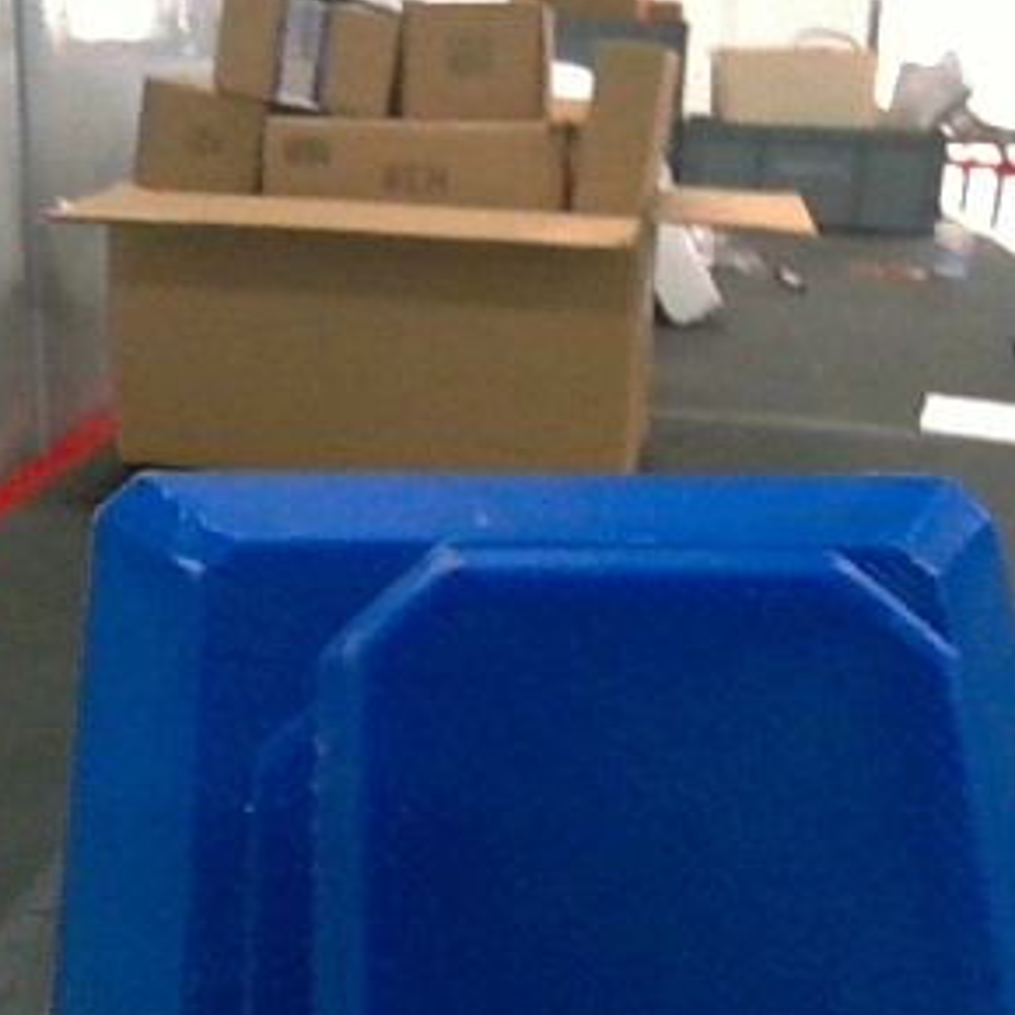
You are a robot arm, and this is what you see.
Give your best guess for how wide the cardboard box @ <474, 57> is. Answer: That'd be about 0.121 metres.
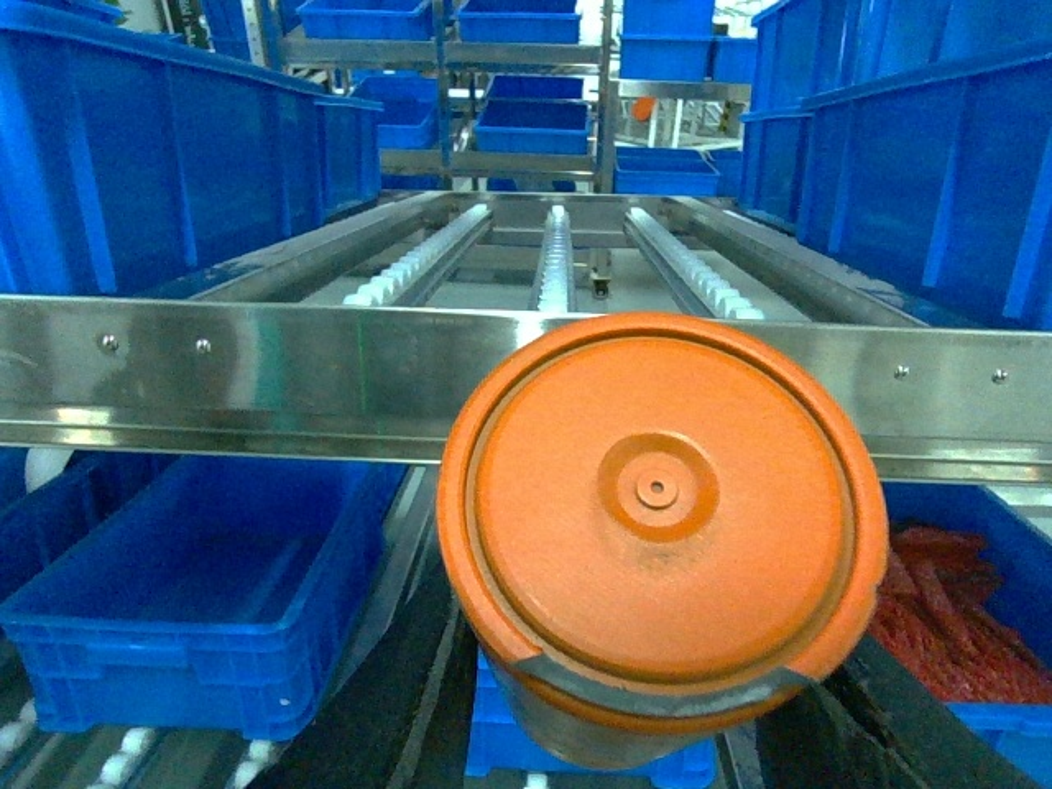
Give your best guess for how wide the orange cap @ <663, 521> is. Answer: That'd be about 0.044 metres.
